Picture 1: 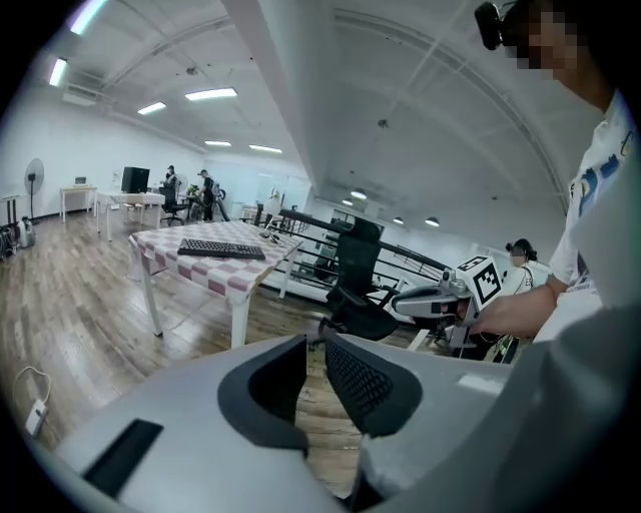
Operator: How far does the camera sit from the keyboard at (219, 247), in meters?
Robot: Roughly 0.7 meters.
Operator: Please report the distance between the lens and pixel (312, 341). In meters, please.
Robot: Close to 1.4 meters.
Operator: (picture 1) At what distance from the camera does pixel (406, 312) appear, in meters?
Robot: 0.2 meters from the camera.
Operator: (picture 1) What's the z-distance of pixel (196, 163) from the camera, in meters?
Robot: That's 4.8 meters.
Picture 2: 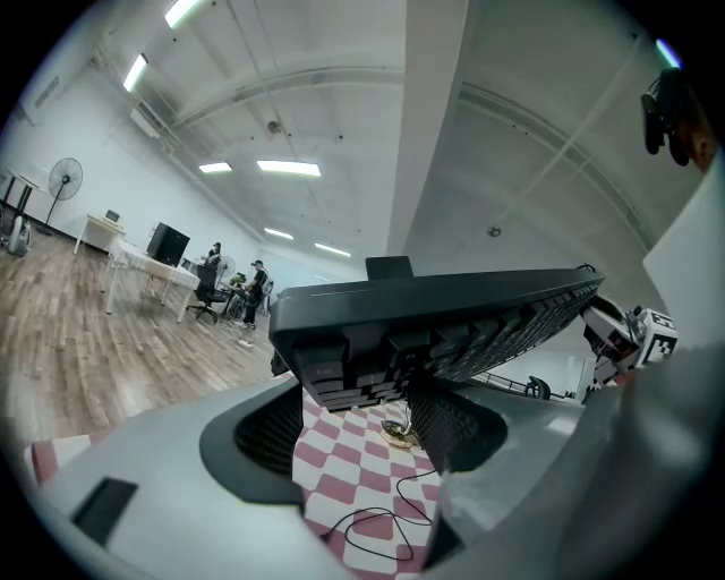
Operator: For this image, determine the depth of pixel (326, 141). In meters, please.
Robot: I'd say 2.4 meters.
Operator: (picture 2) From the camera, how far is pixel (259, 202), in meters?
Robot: It's roughly 4.6 meters from the lens.
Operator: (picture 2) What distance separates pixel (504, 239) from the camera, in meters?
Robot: Somewhere near 2.2 meters.
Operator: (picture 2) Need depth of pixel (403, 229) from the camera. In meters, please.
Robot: About 1.8 meters.
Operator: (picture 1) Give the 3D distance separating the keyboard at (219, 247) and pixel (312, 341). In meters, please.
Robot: It comes to 1.2 meters.
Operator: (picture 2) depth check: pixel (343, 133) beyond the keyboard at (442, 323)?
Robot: Yes.
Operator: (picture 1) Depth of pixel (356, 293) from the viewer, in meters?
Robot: Somewhere near 1.4 meters.
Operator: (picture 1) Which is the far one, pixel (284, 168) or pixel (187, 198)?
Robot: Pixel (284, 168) is the farther one.
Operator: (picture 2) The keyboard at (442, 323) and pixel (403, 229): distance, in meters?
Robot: About 1.9 meters apart.
